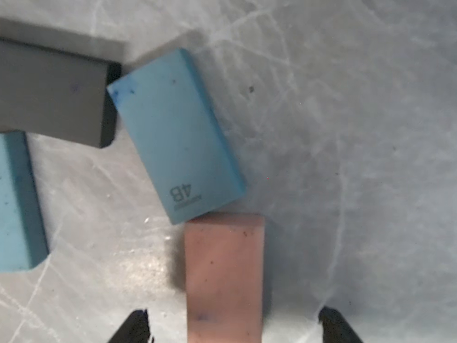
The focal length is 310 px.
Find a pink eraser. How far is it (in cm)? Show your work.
Pixel: (223, 288)
Edges: (185, 286), (263, 287)
Size in the image = √((263 - 185)² + (287 - 286)²) = 78 px
Real size ≈ 2.5 cm
Distance from the camera = focal length · real size / size in the image = 310 · 2.5 / 78 = 9.9 cm
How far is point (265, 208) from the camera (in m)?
0.102
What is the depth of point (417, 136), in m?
0.093
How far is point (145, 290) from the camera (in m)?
0.112
